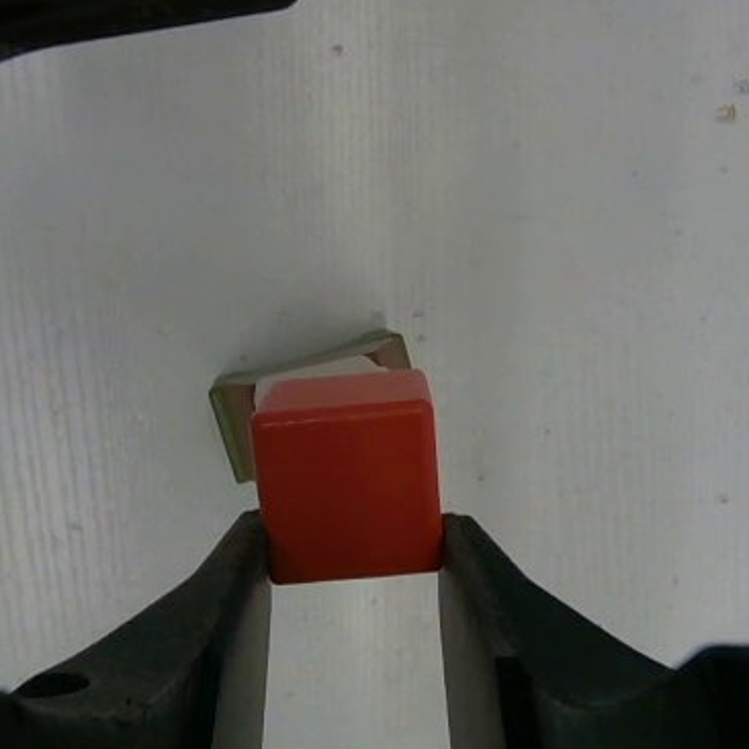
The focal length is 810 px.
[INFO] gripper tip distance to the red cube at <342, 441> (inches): 0.8
